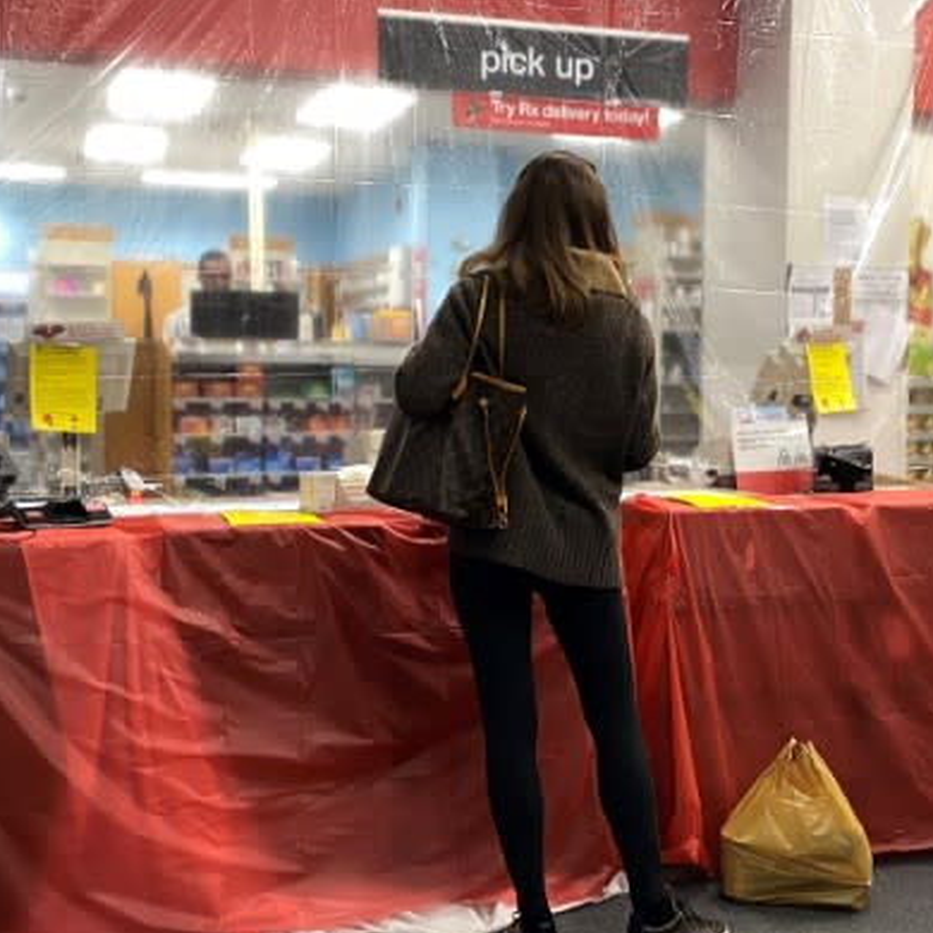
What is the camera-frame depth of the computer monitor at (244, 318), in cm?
330.5
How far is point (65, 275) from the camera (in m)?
3.057
